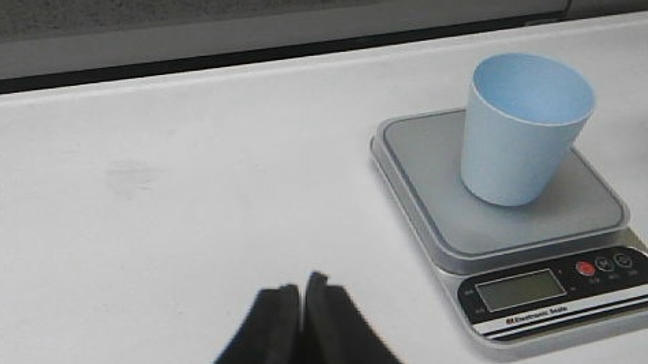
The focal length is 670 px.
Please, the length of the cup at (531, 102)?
9.9 cm.

